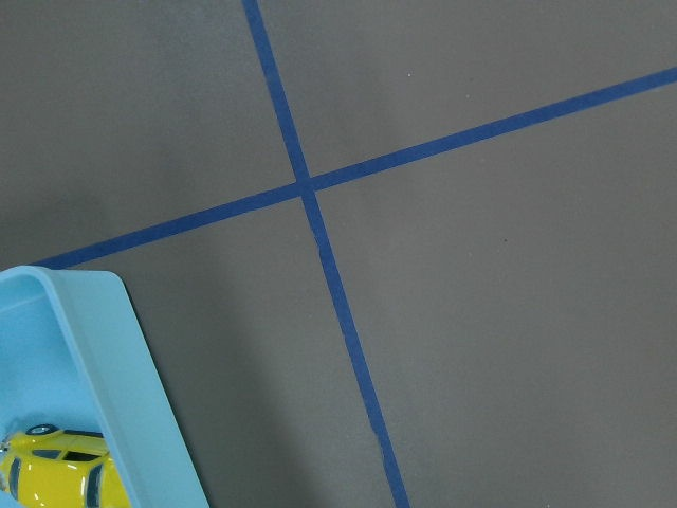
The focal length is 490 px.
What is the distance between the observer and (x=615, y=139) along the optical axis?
36.2cm

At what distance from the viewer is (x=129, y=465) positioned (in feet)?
0.85

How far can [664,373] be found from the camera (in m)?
0.38

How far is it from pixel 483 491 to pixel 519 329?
0.419 ft

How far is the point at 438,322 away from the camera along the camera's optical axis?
14.34 inches

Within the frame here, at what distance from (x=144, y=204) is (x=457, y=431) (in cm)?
28.6

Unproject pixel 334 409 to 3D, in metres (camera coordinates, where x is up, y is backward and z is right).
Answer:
(-0.117, -0.364, -0.003)

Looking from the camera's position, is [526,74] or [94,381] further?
[526,74]

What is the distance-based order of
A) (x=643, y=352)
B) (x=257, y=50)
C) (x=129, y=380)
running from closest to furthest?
(x=129, y=380), (x=257, y=50), (x=643, y=352)

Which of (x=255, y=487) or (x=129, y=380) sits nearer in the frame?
(x=129, y=380)

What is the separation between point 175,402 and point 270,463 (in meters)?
0.08

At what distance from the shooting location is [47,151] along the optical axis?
345 mm

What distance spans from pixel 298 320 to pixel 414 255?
0.10 m

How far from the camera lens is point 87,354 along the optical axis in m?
0.26

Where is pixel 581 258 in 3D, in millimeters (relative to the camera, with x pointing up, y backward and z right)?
(-5, -366, 182)

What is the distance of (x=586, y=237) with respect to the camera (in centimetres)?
36.6

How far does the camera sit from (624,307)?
370 mm

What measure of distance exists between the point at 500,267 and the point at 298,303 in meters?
0.15

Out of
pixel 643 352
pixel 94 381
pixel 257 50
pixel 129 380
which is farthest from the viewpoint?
pixel 643 352

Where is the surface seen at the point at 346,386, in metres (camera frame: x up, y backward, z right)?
(-0.100, -0.364, 0.006)

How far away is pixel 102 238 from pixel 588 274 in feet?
1.18

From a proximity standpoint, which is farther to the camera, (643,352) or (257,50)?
(643,352)

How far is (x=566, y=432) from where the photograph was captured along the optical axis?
37.4cm
